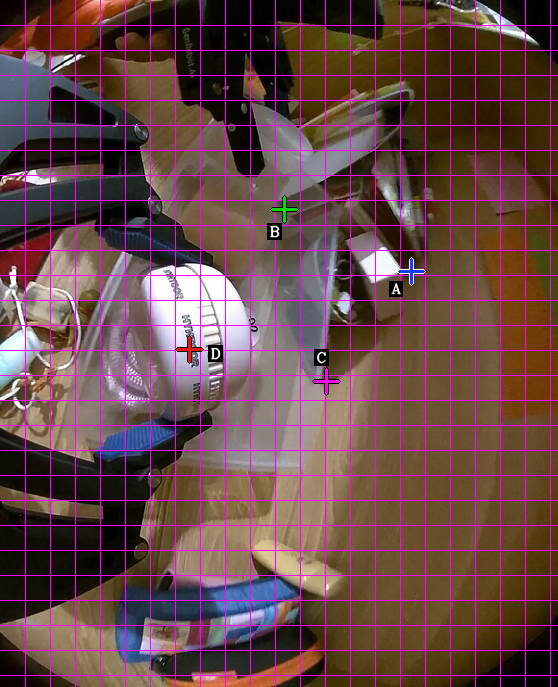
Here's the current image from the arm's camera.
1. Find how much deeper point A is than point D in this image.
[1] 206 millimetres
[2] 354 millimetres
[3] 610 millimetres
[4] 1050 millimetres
[1] 206 millimetres
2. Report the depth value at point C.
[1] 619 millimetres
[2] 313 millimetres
[2] 313 millimetres
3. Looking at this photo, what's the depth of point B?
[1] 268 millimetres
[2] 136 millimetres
[1] 268 millimetres
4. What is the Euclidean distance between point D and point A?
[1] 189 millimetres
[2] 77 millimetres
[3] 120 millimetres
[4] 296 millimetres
[4] 296 millimetres
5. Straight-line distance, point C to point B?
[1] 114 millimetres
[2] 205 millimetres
[2] 205 millimetres
